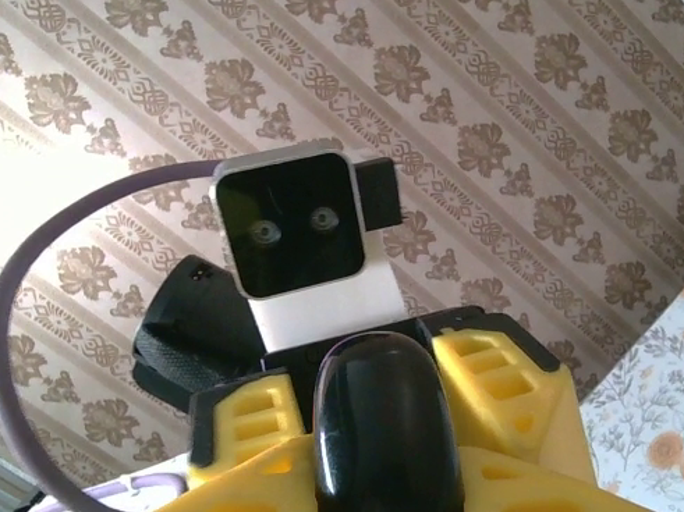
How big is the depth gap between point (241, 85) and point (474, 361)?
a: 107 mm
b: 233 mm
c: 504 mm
c
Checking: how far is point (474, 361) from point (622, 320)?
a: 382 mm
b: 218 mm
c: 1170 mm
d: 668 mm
d
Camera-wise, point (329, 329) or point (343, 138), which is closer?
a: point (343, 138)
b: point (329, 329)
b
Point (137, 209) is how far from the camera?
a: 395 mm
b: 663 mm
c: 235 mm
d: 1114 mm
b
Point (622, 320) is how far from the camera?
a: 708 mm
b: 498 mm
a
